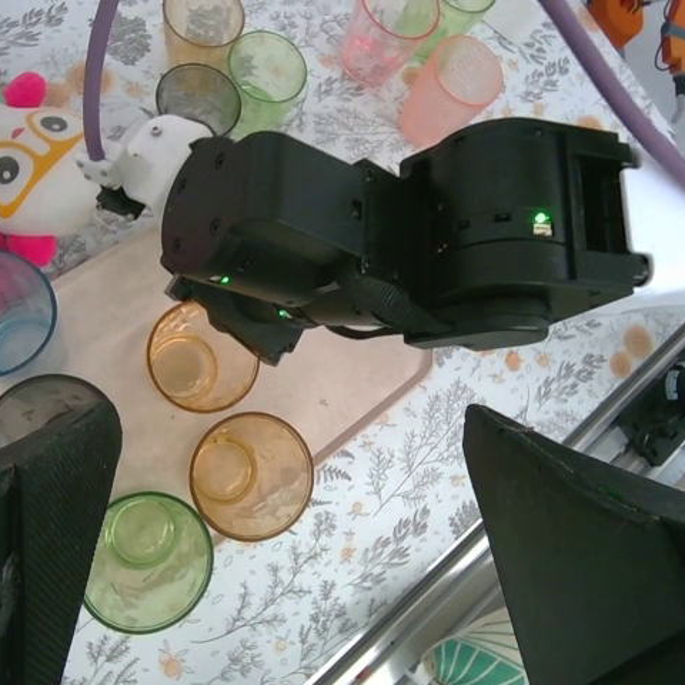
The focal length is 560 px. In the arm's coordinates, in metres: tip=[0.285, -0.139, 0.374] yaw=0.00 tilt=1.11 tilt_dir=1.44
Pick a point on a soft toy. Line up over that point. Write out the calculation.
Soft toy: pixel (27, 186)
Going straight down, the gripper lands at: (194, 453)
Offset right in the picture ≈ -0.140 m
Offset up in the picture ≈ 0.198 m
Picture right, in the arm's axes = (cos(yaw), sin(yaw)) = (cos(0.00), sin(0.00)) = (1.000, 0.000)
Picture up, in the arm's axes = (-sin(yaw), cos(yaw)) = (0.000, 1.000)
Move = offset right · picture right + offset up · picture up = -0.140 · (1.000, 0.000) + 0.198 · (0.000, 1.000) = (-0.140, 0.198) m
Goal = tip + move = (0.285, -0.139) + (-0.140, 0.198) = (0.145, 0.059) m
Distance to move = √((-0.140)² + 0.198²) = 0.242 m
Lined up before the move (within 0.02 m)? 0.242 ≥ 0.02, so no
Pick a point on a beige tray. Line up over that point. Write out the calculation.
Beige tray: pixel (336, 384)
Going straight down, the gripper lands at: (194, 453)
Offset right in the picture ≈ 0.133 m
Offset up in the picture ≈ 0.066 m
Picture right, in the arm's axes = (cos(yaw), sin(yaw)) = (cos(0.00), sin(0.00)) = (1.000, 0.000)
Picture up, in the arm's axes = (-sin(yaw), cos(yaw)) = (0.000, 1.000)
Move = offset right · picture right + offset up · picture up = 0.133 · (1.000, 0.000) + 0.066 · (0.000, 1.000) = (0.133, 0.066) m
Goal = tip + move = (0.285, -0.139) + (0.133, 0.066) = (0.418, -0.073) m
Distance to move = √(0.133² + 0.066²) = 0.148 m
Lined up before the move (within 0.02 m)? 0.148 ≥ 0.02, so no
